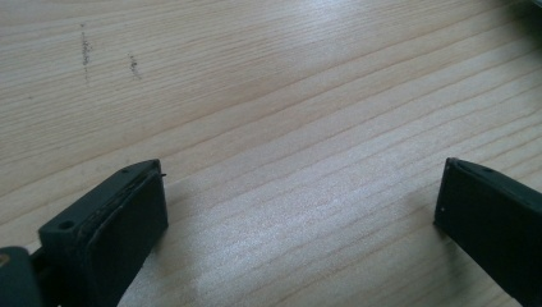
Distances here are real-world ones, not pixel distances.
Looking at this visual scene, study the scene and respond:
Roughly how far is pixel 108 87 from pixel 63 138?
0.095 ft

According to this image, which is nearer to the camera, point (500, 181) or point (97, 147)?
point (500, 181)

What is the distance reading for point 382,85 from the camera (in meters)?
0.122

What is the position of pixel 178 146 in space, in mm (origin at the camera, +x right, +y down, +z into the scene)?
(-37, -3, 111)

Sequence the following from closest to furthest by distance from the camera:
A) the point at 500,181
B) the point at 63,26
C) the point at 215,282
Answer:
the point at 500,181 → the point at 215,282 → the point at 63,26

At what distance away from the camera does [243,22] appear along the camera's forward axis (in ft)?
0.464

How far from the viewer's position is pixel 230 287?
0.291 feet

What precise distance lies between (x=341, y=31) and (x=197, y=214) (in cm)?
10.9

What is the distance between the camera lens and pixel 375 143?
110mm

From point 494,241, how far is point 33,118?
16.8 cm

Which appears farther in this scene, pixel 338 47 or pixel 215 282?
pixel 338 47

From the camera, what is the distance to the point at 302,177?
10.4 cm

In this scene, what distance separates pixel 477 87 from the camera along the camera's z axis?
4.74 inches

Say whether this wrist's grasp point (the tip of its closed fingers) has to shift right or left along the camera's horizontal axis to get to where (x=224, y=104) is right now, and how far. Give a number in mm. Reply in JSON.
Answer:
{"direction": "left", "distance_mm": 30}

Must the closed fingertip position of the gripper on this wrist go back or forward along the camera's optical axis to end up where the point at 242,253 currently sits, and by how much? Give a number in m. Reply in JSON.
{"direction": "back", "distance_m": 0.021}

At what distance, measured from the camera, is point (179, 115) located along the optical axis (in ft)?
0.386

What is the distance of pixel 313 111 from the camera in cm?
11.7

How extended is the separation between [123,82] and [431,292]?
0.146m

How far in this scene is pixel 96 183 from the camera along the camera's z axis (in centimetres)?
10.5

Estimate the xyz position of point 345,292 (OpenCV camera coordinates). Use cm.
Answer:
(2.3, 4.4, 8.7)

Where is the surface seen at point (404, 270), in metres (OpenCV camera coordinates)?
(0.043, 0.038, 0.089)

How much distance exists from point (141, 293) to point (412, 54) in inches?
5.80

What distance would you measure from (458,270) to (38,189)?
0.498ft

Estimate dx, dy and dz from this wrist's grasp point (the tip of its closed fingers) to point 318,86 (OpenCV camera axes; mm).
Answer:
(12, -37, 9)

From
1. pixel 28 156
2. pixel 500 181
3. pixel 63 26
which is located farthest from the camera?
pixel 63 26

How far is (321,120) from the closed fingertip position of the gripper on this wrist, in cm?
2.4

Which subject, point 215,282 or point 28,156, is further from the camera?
point 28,156
